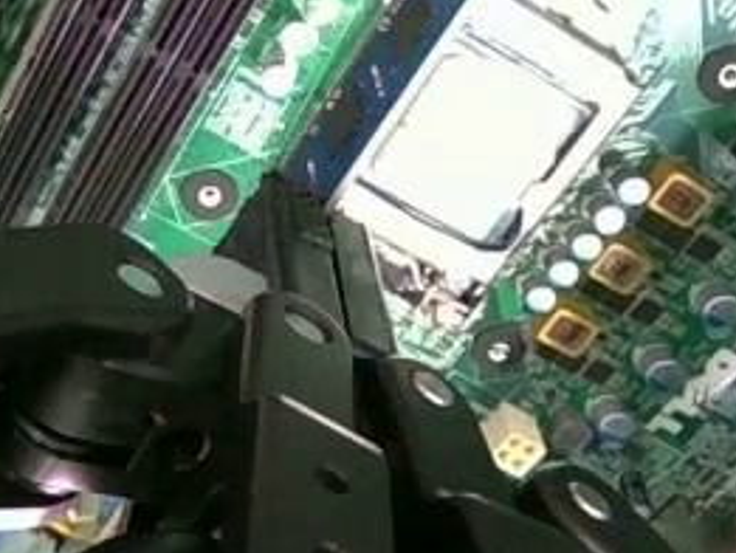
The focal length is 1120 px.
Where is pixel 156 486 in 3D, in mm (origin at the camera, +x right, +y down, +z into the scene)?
(-21, 21, 109)

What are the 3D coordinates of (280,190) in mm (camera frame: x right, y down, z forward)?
(-13, -13, 165)

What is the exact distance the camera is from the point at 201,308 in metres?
0.125

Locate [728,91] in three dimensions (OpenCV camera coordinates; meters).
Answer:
(0.071, -0.036, 0.234)

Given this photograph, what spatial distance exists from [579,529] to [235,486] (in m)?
0.045

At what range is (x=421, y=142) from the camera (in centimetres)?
22.8

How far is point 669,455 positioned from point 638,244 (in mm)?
62

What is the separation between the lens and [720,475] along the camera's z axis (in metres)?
0.283

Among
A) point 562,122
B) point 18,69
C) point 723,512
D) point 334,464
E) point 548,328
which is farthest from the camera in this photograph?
point 723,512

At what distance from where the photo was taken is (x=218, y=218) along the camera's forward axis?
0.783ft

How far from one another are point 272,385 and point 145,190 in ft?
0.447

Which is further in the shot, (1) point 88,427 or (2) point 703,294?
(2) point 703,294

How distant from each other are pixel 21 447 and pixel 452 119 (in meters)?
0.139

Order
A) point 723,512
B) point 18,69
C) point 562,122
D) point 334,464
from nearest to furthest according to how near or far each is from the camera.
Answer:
1. point 334,464
2. point 18,69
3. point 562,122
4. point 723,512

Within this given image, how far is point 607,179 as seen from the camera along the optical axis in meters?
0.240

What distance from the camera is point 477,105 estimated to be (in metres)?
0.225

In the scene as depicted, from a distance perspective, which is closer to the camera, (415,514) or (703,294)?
(415,514)

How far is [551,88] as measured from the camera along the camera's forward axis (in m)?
0.225

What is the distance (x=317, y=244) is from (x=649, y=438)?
0.149 m

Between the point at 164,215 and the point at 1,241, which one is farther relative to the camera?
the point at 164,215

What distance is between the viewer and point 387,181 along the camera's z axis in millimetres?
231

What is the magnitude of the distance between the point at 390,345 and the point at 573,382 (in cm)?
13.6

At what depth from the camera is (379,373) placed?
0.418ft
